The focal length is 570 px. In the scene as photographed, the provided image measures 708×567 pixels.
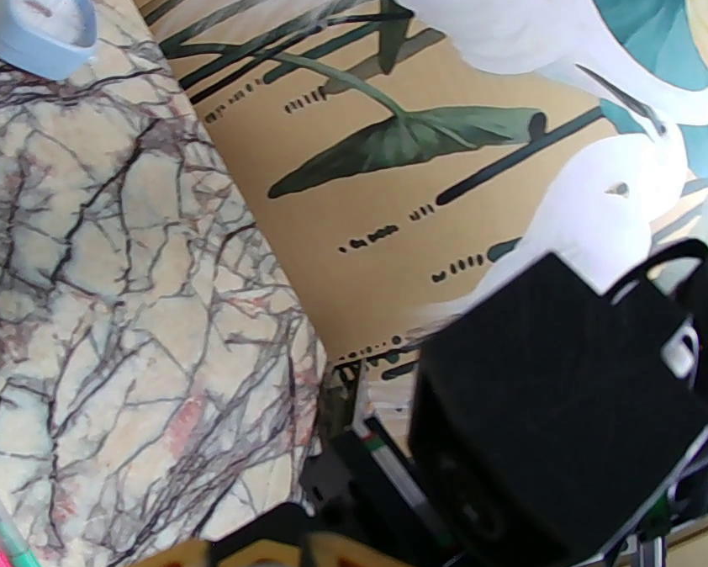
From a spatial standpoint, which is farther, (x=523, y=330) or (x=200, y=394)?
(x=200, y=394)

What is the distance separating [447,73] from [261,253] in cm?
30.8

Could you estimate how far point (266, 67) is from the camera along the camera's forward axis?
64.1cm

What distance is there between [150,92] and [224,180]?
13.5cm

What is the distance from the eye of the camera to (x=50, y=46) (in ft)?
1.090

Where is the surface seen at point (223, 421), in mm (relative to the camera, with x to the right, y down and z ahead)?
(-107, 115, 450)

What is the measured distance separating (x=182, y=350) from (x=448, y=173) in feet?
1.307

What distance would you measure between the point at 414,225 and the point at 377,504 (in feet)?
1.916

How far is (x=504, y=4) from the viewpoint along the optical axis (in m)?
0.585

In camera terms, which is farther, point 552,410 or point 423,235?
point 423,235

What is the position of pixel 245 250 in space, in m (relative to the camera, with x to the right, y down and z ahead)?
(-0.117, -0.036, 0.601)

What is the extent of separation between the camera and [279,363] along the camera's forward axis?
58.0 centimetres

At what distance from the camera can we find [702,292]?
0.458 feet

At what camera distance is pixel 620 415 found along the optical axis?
0.231 feet

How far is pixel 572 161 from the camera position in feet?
2.141

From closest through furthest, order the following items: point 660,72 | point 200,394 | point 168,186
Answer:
1. point 200,394
2. point 168,186
3. point 660,72

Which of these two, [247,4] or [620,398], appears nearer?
[620,398]

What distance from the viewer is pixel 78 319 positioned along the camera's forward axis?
1.094 feet

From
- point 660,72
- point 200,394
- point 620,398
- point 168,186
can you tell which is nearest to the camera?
point 620,398

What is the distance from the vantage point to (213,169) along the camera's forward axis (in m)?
0.600

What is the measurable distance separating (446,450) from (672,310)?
44 mm

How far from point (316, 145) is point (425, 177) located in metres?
0.139

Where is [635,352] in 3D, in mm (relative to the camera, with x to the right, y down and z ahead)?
(43, 10, 75)
